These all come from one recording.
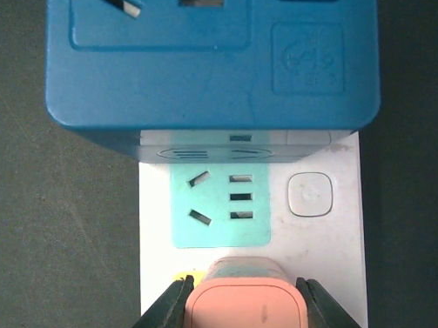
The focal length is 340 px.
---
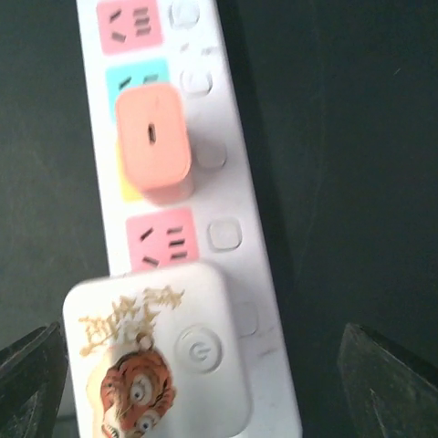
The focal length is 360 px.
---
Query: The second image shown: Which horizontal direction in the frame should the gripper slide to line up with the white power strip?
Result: Left
